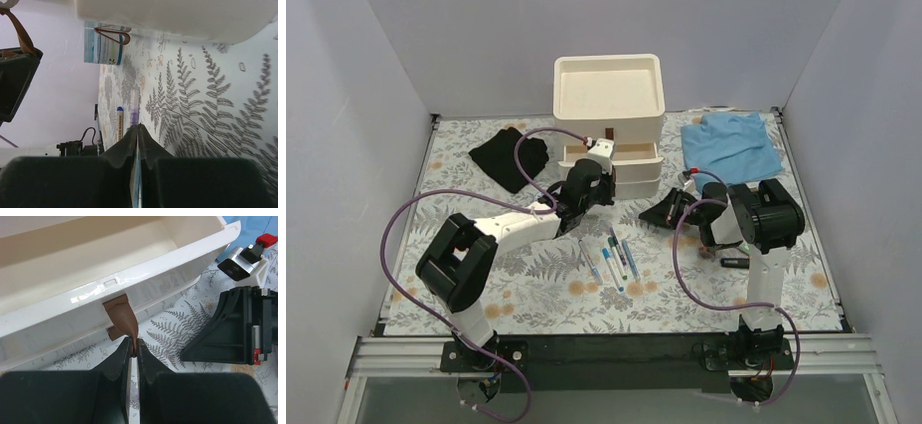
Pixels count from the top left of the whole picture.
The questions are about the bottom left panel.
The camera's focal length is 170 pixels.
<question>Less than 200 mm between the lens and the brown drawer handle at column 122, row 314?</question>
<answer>yes</answer>
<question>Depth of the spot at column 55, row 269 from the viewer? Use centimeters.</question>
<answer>19.7 cm</answer>
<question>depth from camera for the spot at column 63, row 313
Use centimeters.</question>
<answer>11.2 cm</answer>
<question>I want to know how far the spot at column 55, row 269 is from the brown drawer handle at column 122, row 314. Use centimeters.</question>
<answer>11.7 cm</answer>
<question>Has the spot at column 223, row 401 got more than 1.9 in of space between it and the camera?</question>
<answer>no</answer>
